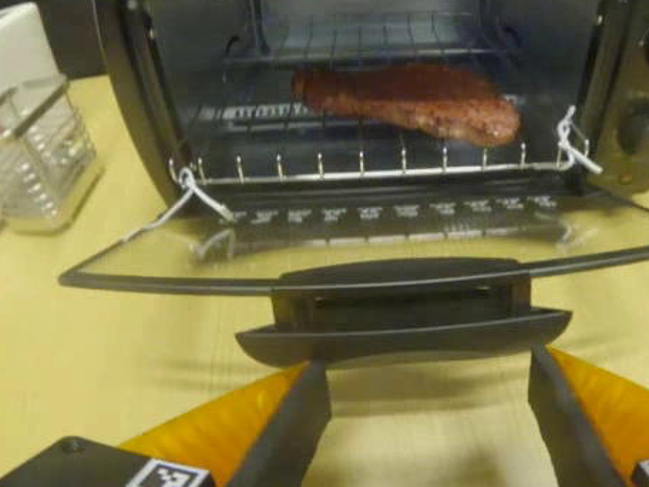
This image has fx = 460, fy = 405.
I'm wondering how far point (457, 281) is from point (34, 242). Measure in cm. 37.1 cm
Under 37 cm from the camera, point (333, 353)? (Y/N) Y
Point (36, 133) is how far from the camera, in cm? 31.0 cm
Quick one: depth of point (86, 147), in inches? 15.3 in
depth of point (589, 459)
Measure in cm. 8.0 cm
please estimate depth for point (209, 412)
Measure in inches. 4.9 in
